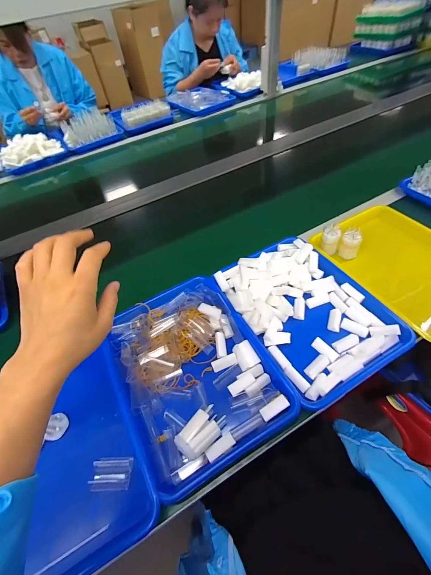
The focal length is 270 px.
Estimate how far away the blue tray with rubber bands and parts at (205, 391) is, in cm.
47.0
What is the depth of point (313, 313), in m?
0.503
